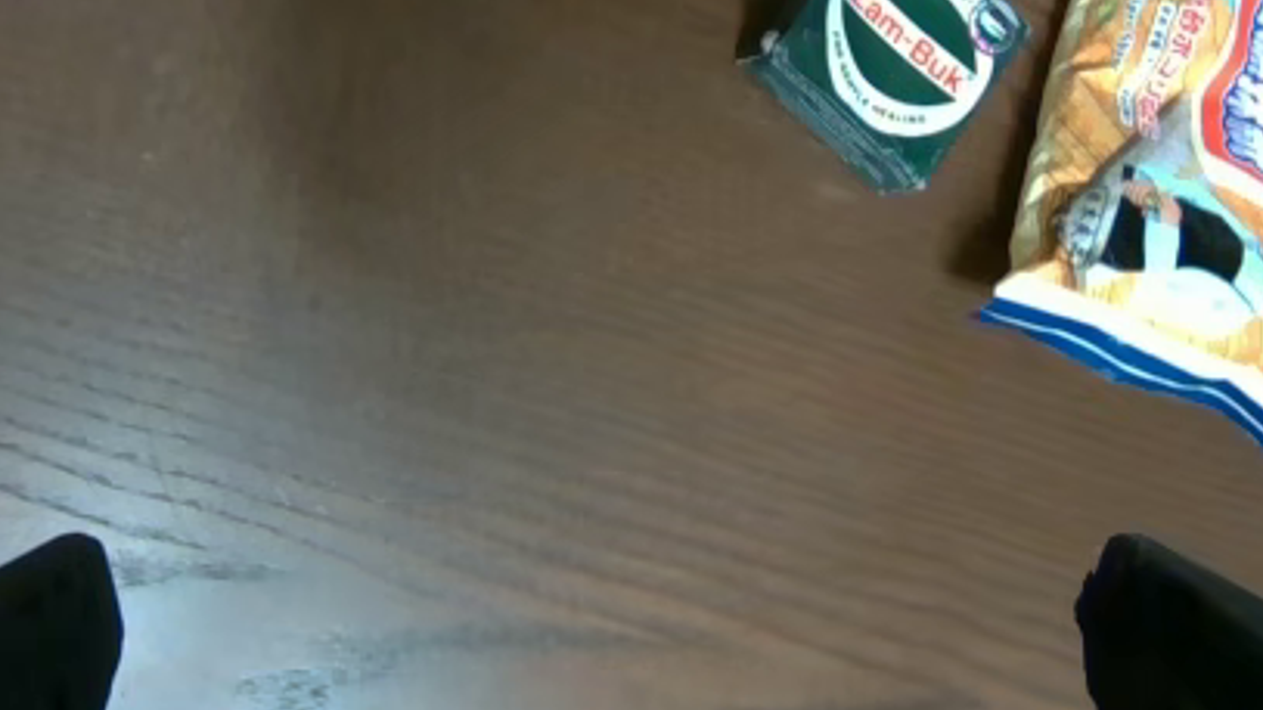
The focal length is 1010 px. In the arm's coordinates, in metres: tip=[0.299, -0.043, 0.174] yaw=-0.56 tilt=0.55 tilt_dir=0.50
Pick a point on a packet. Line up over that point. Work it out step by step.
Packet: pixel (1242, 60)
Spot straight below the gripper: (387, 375)
Error right in the image ≈ 0.248 m
Error up in the image ≈ 0.093 m
Image right, in the arm's axes = (cos(yaw), sin(yaw)) = (cos(-0.56), sin(-0.56)) = (0.847, -0.531)
Image up, in the arm's axes = (-sin(yaw), cos(yaw)) = (0.531, 0.847)
Move = error right * image right + error up * image up = 0.248 * (0.847, -0.531) + 0.093 * (0.531, 0.847) = (0.259, -0.053) m
Goal = tip + move = (0.299, -0.043) + (0.259, -0.053) = (0.558, -0.096) m
Length of the move = sqrt(0.259^2 + (-0.053)^2) = 0.264 m
Lined up before moving (within 0.02 m)? 0.264 >= 0.02, so no
